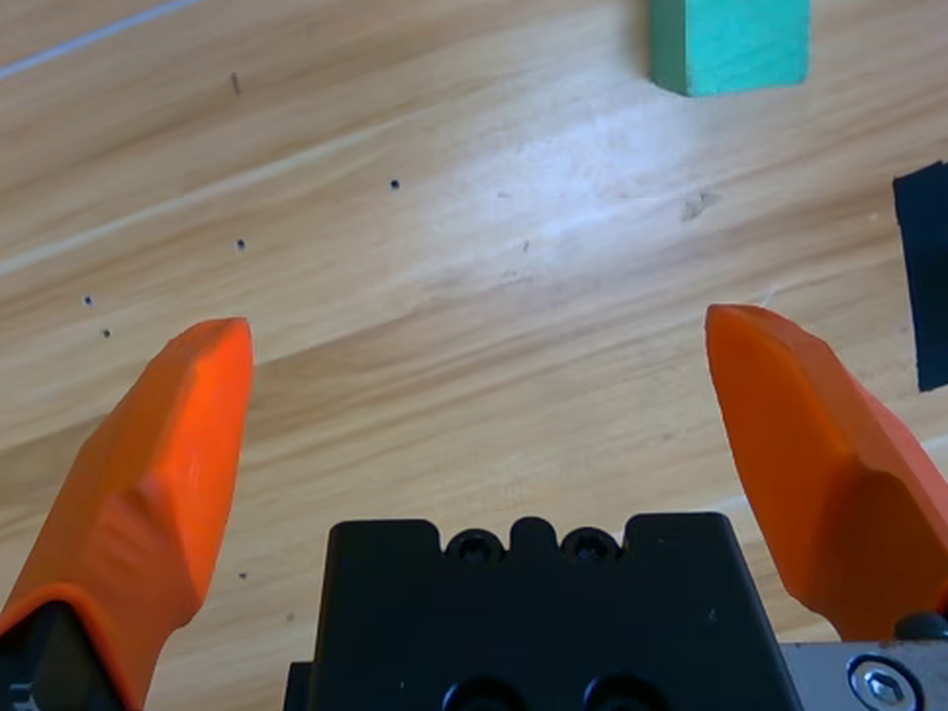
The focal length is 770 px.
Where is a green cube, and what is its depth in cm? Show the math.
Location: (729, 22)
Edge pixels: (651, 28), (810, 23)
Apparent size = sqrt((810 - 651)**2 + (28 - 23)**2) = 159 px
Real size ~ 5.2 cm
Distance from the camera = focal length * real size / apparent size = 770 * 5.2 / 159 = 25.2 cm
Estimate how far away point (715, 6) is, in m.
0.244
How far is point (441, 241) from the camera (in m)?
0.314
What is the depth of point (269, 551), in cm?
36.8
